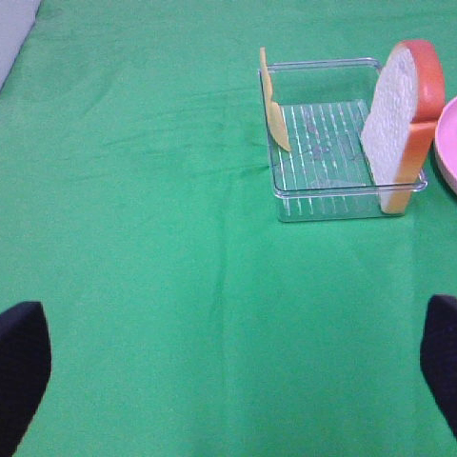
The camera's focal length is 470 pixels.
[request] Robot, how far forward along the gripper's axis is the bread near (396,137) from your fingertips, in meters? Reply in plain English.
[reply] Depth-wise, along the approach, the bread near (396,137) lies in front of the fingers by 0.289 meters.
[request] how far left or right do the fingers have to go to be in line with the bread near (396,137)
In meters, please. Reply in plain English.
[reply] The arm's lateral step to align the jaws with the bread near (396,137) is 0.140 meters to the right.
